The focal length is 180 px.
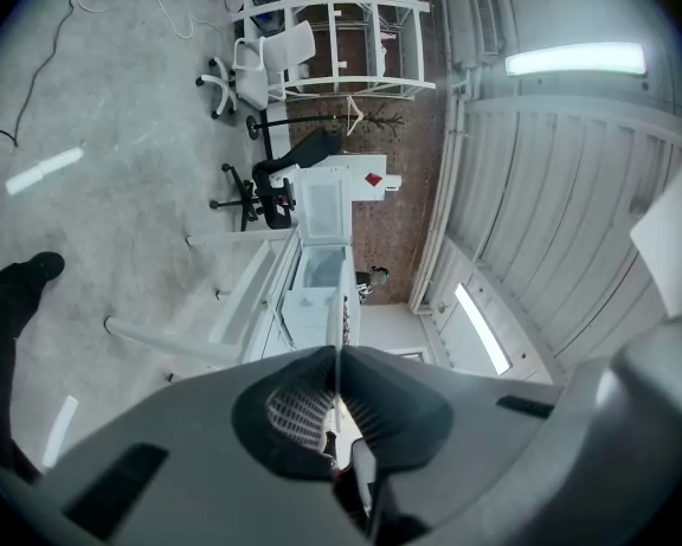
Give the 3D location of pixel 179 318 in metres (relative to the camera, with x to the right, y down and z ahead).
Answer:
(-0.859, 0.260, 0.748)

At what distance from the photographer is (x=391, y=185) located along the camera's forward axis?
69.36 inches

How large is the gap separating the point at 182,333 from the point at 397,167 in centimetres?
264.2

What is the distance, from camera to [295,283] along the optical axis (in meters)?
0.615

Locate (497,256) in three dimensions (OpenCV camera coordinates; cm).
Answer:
(170.7, -14.8, 158.5)

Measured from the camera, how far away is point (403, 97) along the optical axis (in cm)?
142.5

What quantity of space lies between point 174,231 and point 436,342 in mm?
3494

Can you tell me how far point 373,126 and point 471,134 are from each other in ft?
4.205

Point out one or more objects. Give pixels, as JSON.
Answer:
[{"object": "plate", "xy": [338, 335]}]

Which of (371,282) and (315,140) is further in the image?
(371,282)

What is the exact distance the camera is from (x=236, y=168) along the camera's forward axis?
1.241 meters

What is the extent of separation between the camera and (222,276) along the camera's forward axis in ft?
3.766

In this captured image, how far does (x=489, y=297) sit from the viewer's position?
1715 millimetres

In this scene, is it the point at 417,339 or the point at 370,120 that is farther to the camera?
the point at 417,339

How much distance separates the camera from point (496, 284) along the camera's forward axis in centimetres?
152.8

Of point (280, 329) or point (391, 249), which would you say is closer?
point (280, 329)

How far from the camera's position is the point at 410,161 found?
1.968 meters

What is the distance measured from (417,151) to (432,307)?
8.559ft
